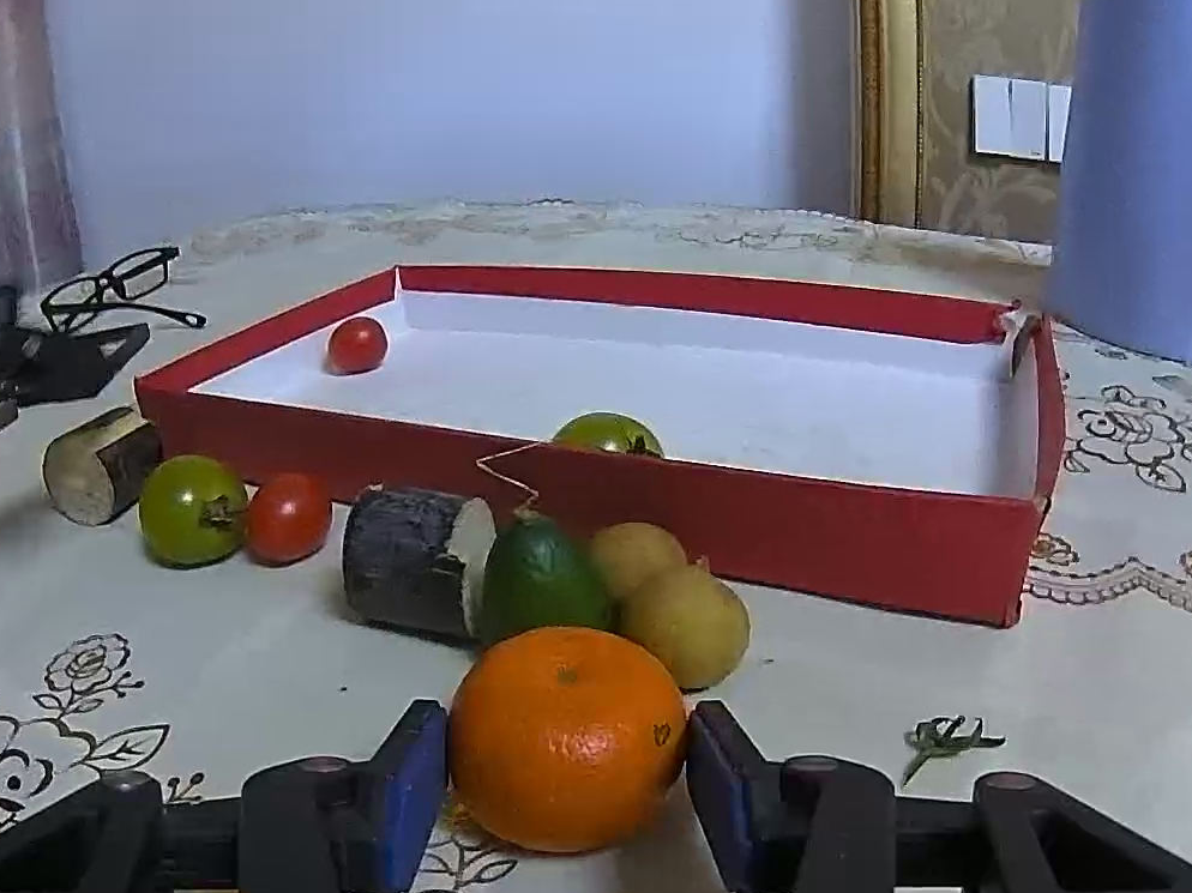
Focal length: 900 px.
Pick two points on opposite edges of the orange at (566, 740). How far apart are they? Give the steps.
Actual size: about 3.6 cm
Edges: (566, 628), (566, 854)
Size in the image = 854 - 628 = 226 px
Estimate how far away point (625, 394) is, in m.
0.361
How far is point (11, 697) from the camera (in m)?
0.205
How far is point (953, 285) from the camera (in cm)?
52.0
